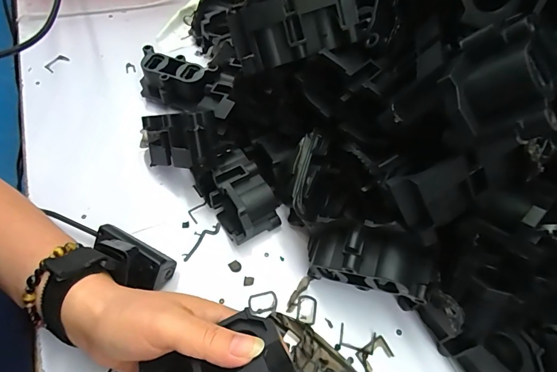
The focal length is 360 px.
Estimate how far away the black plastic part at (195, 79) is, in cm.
43.2
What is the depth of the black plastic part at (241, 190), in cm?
35.0
